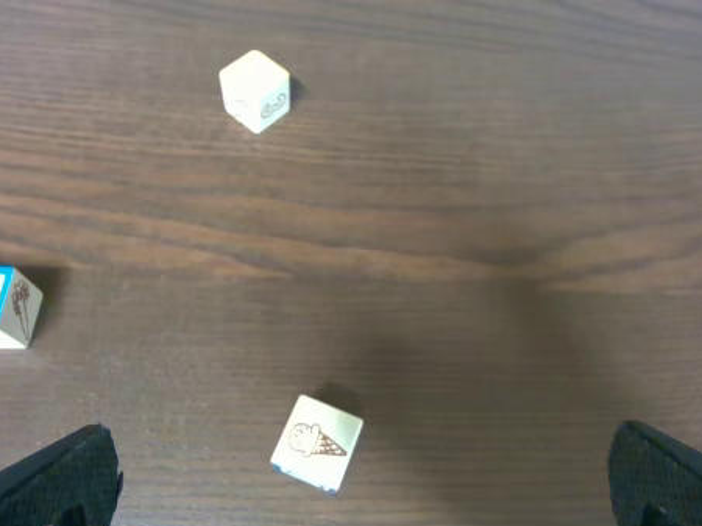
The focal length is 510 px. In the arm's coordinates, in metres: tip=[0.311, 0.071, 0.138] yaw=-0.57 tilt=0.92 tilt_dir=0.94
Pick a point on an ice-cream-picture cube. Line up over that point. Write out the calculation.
Ice-cream-picture cube: at (315, 445)
Going straight down, the gripper lands at: (329, 512)
Gap right in the image ≈ -0.007 m
Gap up in the image ≈ 0.024 m
Image right, in the arm's axes = (cos(yaw), sin(yaw)) = (cos(-0.57), sin(-0.57)) = (0.842, -0.540)
Image up, in the arm's axes = (-sin(yaw), cos(yaw)) = (0.540, 0.842)
Move = gap right × image right + gap up × image up = -0.007 × (0.842, -0.540) + 0.024 × (0.540, 0.842) = (0.007, 0.024) m
New position = tip + move = (0.311, 0.071) + (0.007, 0.024) = (0.318, 0.095) m
Length of the move = √(0.007² + 0.024²) = 0.025 m
Lined up before moving (within 0.02 m)? 0.025 ≥ 0.02, so no
